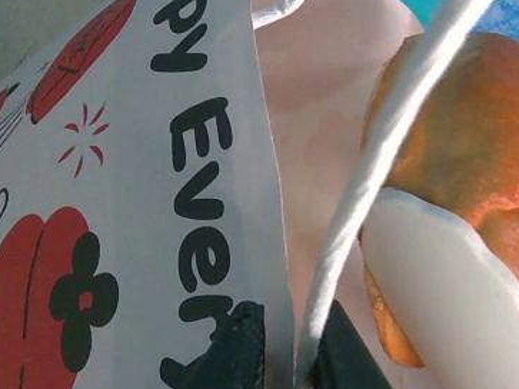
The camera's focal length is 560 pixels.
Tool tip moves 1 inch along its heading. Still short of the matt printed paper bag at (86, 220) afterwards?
Yep.

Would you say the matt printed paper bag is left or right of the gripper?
Left.

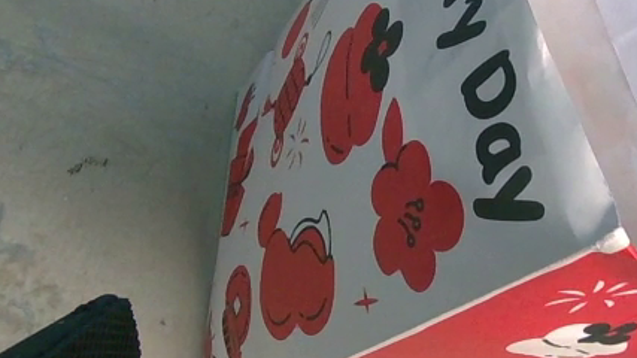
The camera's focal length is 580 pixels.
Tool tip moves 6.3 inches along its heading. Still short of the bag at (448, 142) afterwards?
Nope.

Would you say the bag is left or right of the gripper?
Right.

